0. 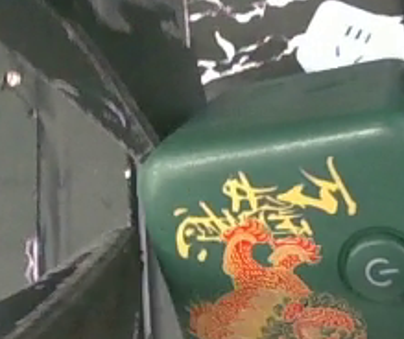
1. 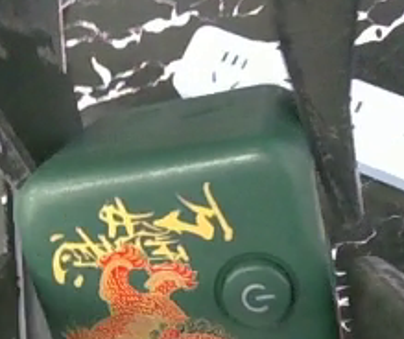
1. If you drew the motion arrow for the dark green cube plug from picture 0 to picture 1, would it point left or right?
left
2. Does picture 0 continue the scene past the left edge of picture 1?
yes
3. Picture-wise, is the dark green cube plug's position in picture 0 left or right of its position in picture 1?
right
